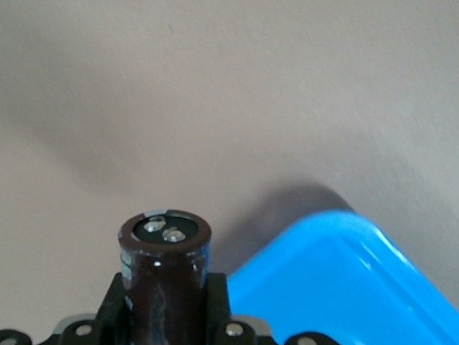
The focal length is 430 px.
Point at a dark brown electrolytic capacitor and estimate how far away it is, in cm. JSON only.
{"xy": [164, 243], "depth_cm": 13.4}
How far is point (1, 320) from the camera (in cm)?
31.1
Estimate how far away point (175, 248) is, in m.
0.130
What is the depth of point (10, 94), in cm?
26.4
